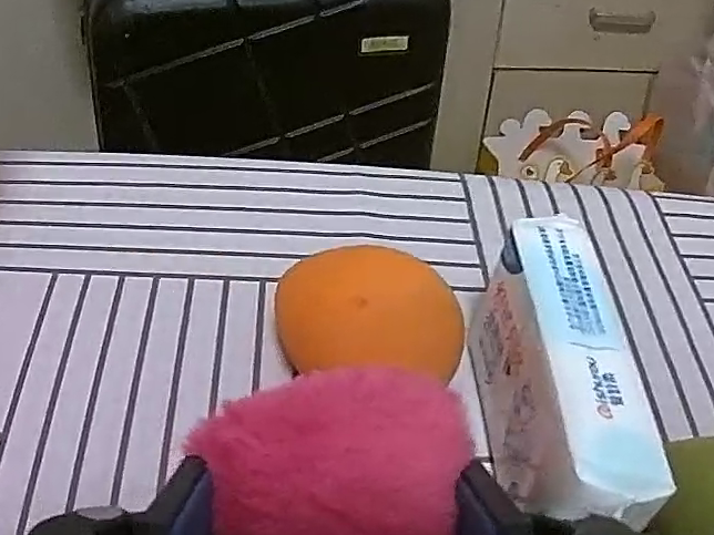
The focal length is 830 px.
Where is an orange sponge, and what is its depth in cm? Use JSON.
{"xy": [349, 304], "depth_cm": 18.4}
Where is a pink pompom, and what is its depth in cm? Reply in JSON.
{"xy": [330, 469], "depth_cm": 14.2}
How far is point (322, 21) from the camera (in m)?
0.74
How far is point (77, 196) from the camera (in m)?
0.26
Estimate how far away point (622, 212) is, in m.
0.27
